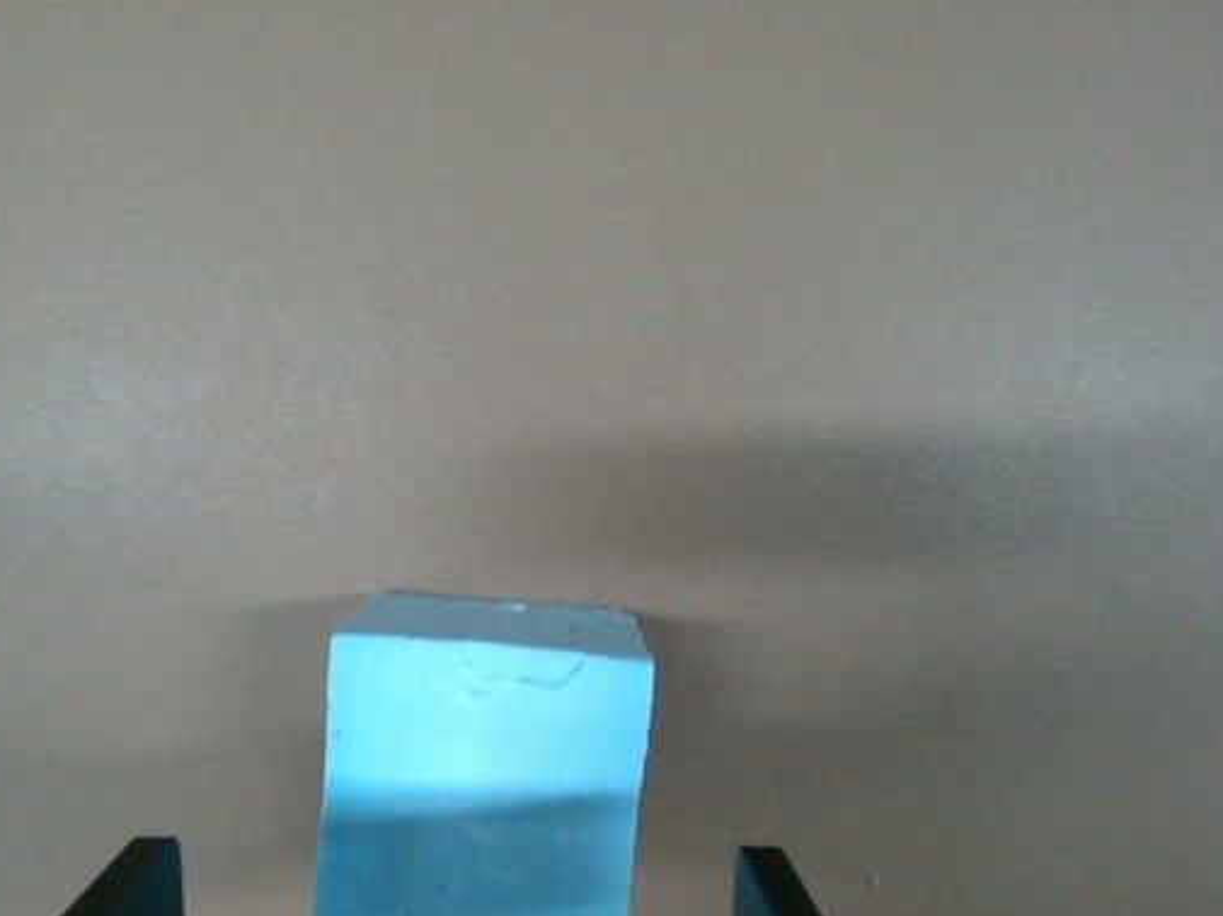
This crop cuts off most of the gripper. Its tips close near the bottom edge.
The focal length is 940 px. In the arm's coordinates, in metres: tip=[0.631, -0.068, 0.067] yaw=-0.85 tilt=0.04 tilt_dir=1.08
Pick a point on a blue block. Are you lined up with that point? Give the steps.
Blue block: at (480, 779)
Where the gripper would land: (461, 890)
Offset right in the picture ≈ 0.004 m
Offset up in the picture ≈ 0.021 m
Picture right, in the arm's axes = (cos(yaw), sin(yaw)) = (cos(-0.85), sin(-0.85)) = (0.660, -0.751)
Picture up, in the arm's axes = (-sin(yaw), cos(yaw)) = (0.751, 0.660)
Move = offset right × picture right + offset up × picture up = 0.004 × (0.660, -0.751) + 0.021 × (0.751, 0.660) = (0.018, 0.011) m
Goal = tip + move = (0.631, -0.068) + (0.018, 0.011) = (0.649, -0.057) m
Length of the move = √(0.018² + 0.011²) = 0.021 m
Lined up (within 0.02 m)? 0.021 ≥ 0.02, so no
